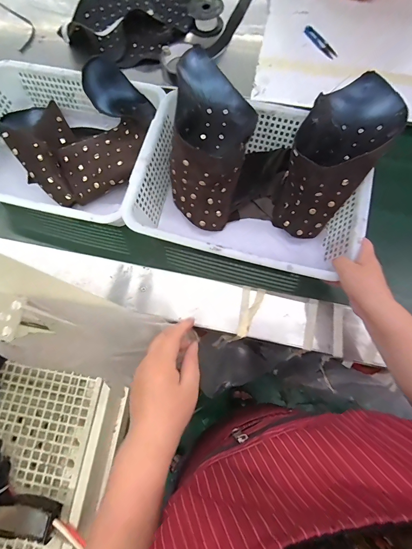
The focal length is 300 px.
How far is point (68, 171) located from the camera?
59.4 centimetres

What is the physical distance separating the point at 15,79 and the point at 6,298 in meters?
0.626

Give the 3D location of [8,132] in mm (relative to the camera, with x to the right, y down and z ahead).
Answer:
(-348, -253, 511)

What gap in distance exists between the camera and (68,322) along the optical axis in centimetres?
29.6

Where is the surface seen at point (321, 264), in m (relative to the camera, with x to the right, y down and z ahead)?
(0.219, -0.021, 0.579)

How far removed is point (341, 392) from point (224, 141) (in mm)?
598

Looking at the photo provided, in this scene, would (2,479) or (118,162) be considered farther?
(118,162)

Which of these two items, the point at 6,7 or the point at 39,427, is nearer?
the point at 39,427

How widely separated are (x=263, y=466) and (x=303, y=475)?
3.5cm

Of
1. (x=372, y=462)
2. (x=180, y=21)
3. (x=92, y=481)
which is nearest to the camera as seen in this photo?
(x=372, y=462)

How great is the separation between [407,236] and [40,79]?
81.2 centimetres

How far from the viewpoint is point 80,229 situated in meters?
0.632

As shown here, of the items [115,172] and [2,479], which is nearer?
[2,479]

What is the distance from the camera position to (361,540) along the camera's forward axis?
194mm

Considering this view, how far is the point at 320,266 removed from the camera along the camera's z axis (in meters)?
0.581

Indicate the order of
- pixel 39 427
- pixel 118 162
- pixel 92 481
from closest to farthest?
pixel 92 481 → pixel 39 427 → pixel 118 162

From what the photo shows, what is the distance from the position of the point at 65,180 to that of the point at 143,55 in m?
0.365

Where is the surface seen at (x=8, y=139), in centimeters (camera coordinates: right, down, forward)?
(-35.2, -24.2, 51.8)

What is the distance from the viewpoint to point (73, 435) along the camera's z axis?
0.451 meters

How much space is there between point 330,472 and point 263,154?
1.809 feet

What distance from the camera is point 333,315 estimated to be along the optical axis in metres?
0.523

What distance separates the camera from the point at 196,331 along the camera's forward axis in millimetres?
543

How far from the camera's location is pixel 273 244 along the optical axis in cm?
59.5
